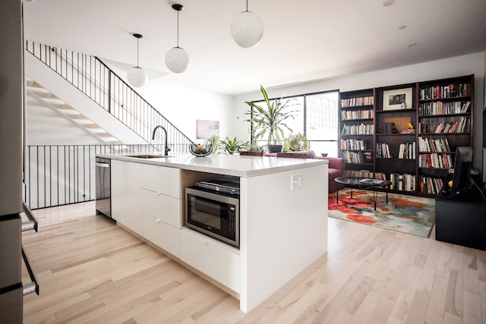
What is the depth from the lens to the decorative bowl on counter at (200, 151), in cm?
275.4
